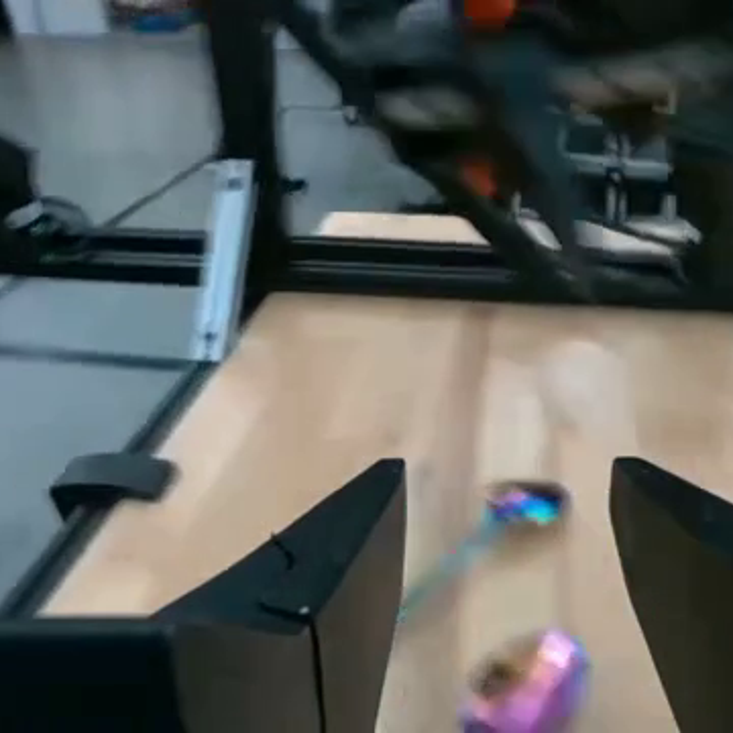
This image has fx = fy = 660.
gripper to the iridescent spoon at x=528, y=501: go left or go right? right
Find the distance between the iridescent spoon at x=528, y=501 and the camera. Report lengths in cm. 31.9
wrist view, fingers at the iridescent spoon at x=528, y=501, up or down? down
